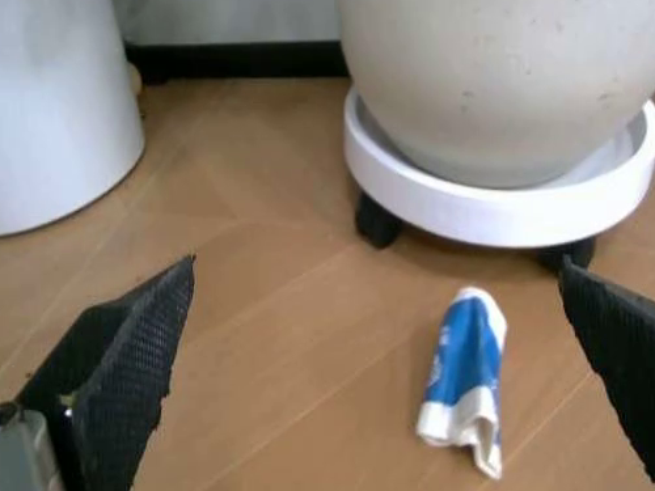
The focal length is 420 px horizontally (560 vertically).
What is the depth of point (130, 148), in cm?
74.5
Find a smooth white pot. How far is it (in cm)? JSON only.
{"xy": [501, 60], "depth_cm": 36.9}
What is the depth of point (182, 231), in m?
0.629
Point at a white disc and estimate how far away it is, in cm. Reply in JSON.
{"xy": [574, 207], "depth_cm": 43.0}
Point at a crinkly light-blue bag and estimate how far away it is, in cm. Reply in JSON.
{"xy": [460, 410], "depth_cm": 36.7}
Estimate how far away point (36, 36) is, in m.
0.568
